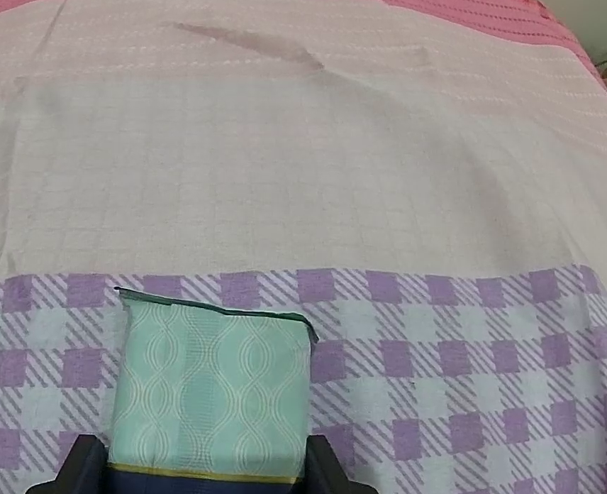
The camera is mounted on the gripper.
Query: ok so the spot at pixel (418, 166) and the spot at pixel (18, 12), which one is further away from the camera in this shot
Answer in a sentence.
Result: The spot at pixel (18, 12) is deeper.
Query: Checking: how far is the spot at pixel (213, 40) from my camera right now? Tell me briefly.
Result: 8.7 inches, roughly.
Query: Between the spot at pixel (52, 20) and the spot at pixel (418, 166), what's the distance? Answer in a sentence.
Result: That's roughly 9.2 inches.
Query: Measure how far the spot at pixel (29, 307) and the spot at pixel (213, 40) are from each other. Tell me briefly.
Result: Around 6.8 inches, point to point.
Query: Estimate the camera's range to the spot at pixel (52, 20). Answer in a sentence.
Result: That's 8.8 inches.
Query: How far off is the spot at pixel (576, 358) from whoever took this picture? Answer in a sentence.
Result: It's 5.9 inches away.
